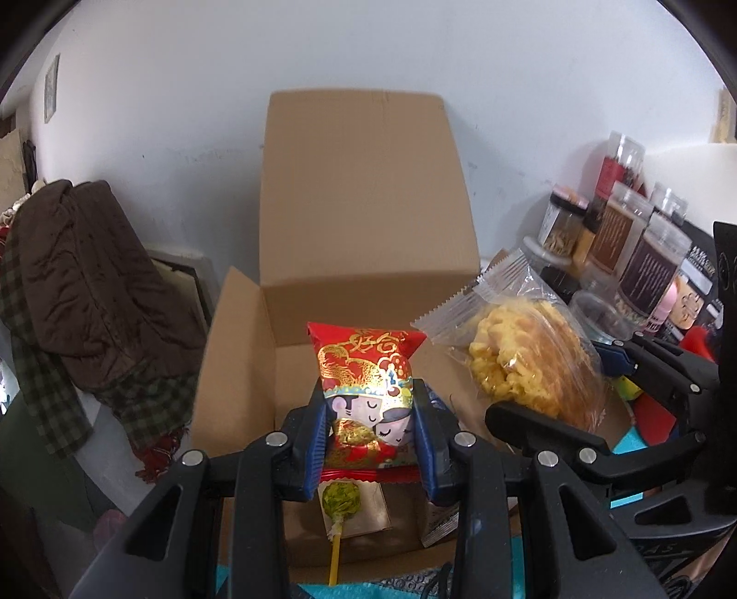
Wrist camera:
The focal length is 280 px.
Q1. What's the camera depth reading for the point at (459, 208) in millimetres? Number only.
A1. 286

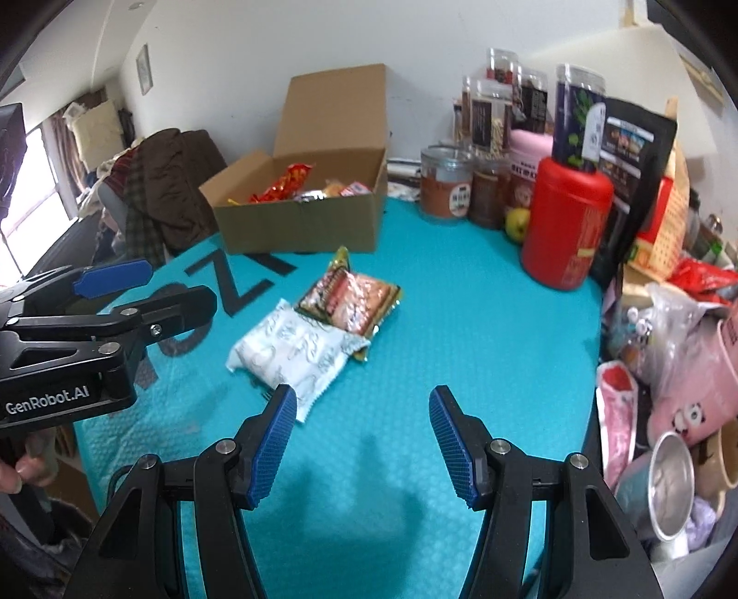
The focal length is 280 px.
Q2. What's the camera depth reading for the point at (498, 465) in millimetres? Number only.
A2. 67

